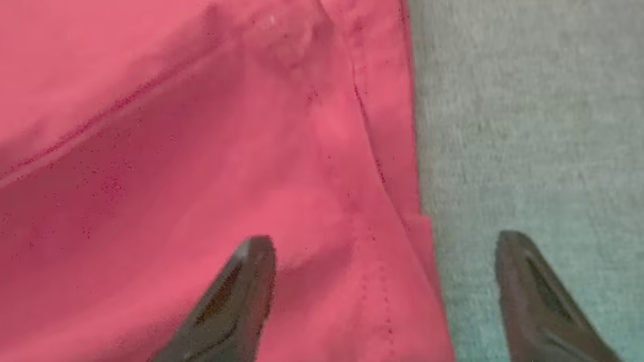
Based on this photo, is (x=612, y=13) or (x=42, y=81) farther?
(x=42, y=81)

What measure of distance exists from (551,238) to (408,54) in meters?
0.064

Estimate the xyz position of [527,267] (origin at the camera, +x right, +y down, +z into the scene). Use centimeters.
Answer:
(3.6, 1.5, 9.3)

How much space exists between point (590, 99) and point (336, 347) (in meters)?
0.094

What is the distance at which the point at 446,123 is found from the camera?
14.9 centimetres

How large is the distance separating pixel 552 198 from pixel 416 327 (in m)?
0.050

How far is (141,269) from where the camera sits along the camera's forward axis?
0.456 ft

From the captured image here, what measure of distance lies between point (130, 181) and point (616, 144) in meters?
0.123

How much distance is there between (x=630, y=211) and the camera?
4.99 inches

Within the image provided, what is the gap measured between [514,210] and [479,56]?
0.051 meters

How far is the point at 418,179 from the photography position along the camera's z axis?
0.137 m

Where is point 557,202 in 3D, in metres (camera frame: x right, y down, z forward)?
(0.059, 0.005, 0.132)

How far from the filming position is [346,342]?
117 millimetres

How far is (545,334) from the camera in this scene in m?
0.079

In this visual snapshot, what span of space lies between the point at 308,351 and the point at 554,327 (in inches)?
2.24

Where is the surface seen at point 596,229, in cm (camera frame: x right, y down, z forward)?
(6.7, 1.2, 12.6)

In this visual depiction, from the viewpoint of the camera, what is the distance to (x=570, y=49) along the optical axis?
0.153 metres

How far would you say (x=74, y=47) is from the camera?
19.0cm

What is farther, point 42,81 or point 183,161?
point 42,81

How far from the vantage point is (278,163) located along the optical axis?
0.445 feet
